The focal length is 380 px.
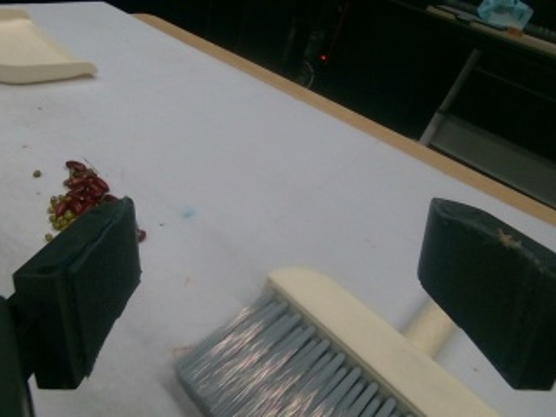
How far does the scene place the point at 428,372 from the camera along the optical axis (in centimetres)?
19.0

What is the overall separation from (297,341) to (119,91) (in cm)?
31.7

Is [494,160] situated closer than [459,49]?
No

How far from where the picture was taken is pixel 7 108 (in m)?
0.303

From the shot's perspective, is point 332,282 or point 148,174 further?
point 148,174

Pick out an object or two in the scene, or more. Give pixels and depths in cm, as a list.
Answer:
- beans (77, 197): 23.9 cm
- brush (334, 346): 19.4 cm

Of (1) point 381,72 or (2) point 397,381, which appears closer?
(2) point 397,381

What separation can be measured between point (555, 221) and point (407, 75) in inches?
54.10

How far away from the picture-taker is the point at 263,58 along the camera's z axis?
5.499 feet

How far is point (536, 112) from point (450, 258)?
1.655 m

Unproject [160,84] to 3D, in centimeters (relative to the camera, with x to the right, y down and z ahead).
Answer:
(-13.3, -14.0, 41.7)

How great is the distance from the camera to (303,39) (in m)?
1.815

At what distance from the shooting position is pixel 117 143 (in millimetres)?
308

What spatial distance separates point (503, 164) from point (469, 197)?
53.67 inches

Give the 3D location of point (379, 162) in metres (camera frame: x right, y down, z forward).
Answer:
(0.106, -0.048, 0.406)

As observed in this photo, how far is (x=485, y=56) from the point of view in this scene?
143.2 cm

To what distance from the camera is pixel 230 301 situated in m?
0.217

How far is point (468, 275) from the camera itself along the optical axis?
0.083 meters
